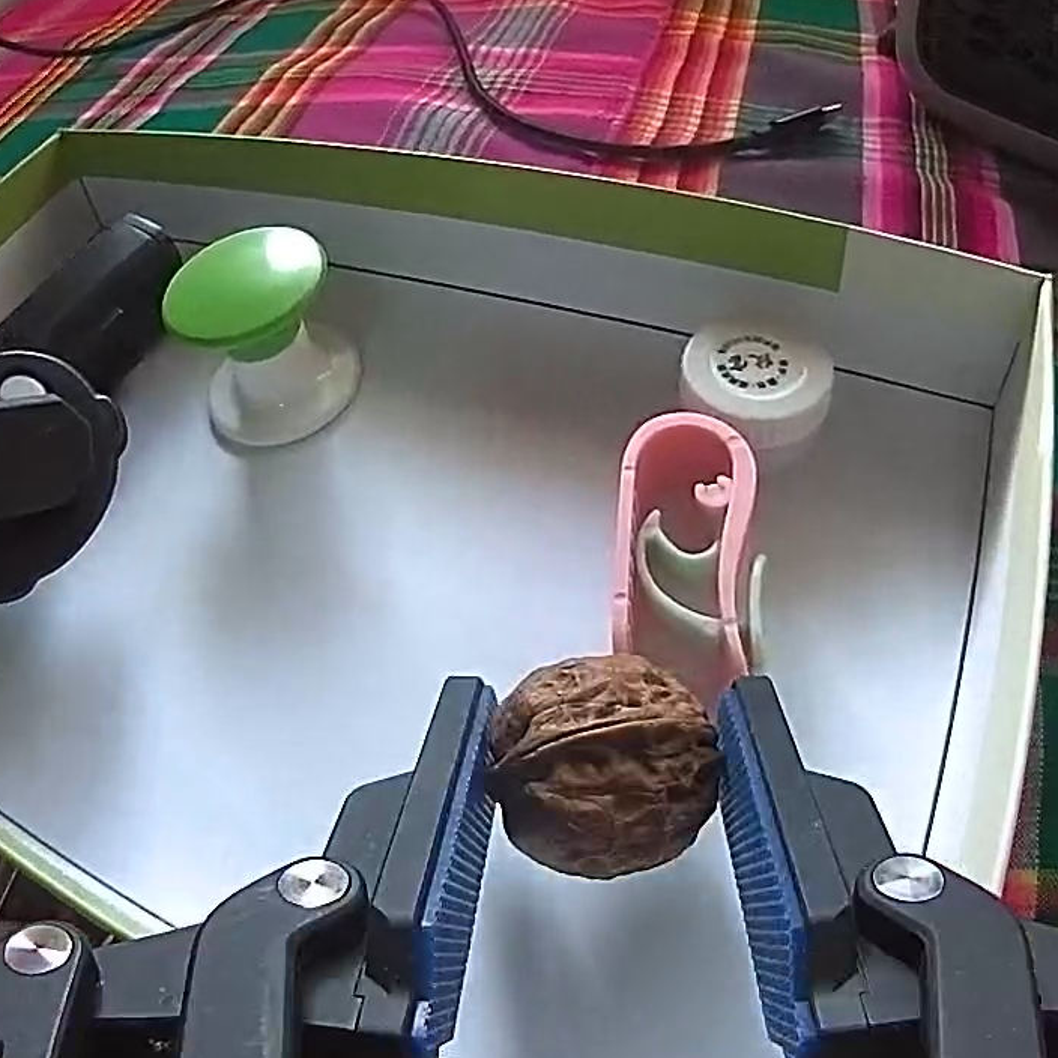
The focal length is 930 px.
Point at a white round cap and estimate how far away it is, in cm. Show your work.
Position in the image: (750, 377)
Edges: (686, 349), (824, 419)
Span in the image = √((824 - 686)² + (419 - 349)²) = 155 px
Actual span ≈ 2.7 cm
Distance from the camera = focal length × actual span / span in the image = 930 × 2.7 / 155 = 16.2 cm
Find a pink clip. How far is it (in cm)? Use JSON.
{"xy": [683, 526], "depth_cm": 14.5}
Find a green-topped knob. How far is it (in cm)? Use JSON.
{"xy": [241, 295], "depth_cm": 16.0}
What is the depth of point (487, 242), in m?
0.187
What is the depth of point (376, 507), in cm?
16.6
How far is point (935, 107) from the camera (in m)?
0.234
